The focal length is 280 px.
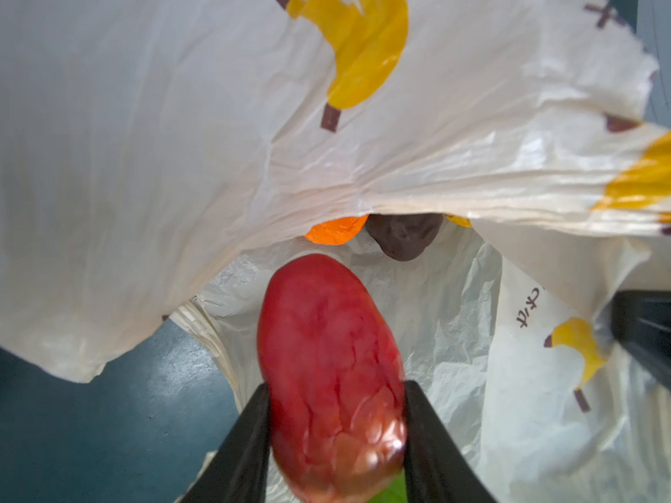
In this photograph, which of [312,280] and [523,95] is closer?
[523,95]

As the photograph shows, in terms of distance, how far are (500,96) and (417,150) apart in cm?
2.1

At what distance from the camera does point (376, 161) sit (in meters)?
0.075

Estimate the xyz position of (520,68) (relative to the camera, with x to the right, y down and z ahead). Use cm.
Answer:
(4.1, -3.8, 6.2)

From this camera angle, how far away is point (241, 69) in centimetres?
7.4

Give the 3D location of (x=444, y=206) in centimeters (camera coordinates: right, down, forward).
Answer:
(2.9, -1.2, 7.6)

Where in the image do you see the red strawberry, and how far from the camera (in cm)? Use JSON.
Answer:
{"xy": [326, 348], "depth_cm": 8.7}

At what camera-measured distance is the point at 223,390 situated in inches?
8.71

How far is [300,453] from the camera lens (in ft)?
0.253

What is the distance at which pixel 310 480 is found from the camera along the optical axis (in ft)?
0.248

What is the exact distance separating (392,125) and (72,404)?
24.7cm

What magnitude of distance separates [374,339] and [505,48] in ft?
0.256

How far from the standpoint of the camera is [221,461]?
6.7 centimetres

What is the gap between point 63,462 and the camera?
0.614 ft

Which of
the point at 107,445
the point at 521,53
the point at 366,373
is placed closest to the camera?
the point at 521,53

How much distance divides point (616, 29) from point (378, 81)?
5.1 cm

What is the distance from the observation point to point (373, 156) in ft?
0.246

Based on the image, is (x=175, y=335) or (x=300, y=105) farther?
(x=175, y=335)
